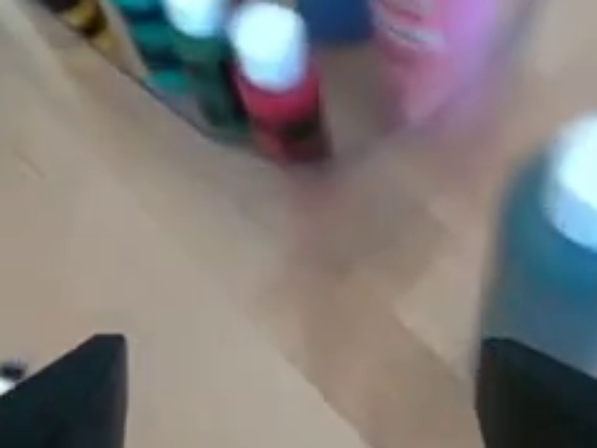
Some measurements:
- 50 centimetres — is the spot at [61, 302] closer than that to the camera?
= Yes
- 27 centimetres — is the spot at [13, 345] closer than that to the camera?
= No
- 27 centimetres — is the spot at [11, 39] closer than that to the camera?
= No
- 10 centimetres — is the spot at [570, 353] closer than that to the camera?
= No
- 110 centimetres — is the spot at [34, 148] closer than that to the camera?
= Yes
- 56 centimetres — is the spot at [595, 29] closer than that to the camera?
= Yes
